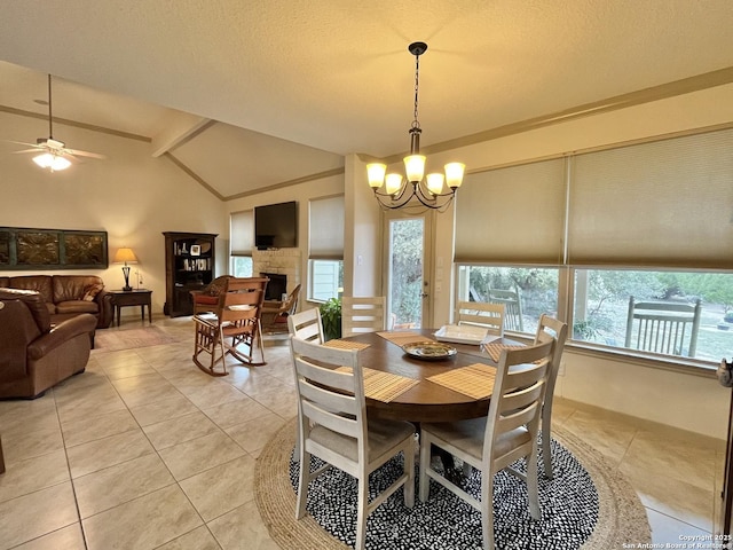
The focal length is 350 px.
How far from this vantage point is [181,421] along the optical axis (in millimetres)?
2707

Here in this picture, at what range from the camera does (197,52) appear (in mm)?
2248

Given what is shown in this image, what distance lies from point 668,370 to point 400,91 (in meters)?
2.93

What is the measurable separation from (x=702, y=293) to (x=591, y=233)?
827 mm

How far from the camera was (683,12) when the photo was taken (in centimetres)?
180

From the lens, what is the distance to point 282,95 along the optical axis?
2.85 m

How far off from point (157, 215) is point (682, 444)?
27.0ft

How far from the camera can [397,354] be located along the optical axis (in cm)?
212

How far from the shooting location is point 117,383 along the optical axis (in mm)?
3465

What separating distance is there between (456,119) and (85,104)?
18.6ft

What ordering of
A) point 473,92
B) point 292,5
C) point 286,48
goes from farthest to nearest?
point 473,92
point 286,48
point 292,5

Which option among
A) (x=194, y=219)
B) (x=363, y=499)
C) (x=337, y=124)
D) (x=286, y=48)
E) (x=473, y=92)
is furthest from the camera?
(x=194, y=219)

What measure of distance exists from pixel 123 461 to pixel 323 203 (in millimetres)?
4128

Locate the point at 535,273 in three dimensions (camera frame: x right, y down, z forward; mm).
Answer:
(1600, -16, 3301)

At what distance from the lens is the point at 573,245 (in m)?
3.00

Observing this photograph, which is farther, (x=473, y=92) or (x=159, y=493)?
(x=473, y=92)

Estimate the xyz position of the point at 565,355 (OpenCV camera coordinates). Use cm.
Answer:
(176, 71, 308)

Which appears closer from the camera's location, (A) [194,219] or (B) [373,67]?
(B) [373,67]

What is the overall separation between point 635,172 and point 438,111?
1631mm

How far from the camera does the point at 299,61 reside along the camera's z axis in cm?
233

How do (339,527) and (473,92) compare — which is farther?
(473,92)

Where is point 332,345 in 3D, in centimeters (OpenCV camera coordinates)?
(-22, 46, 226)

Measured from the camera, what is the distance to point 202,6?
183cm
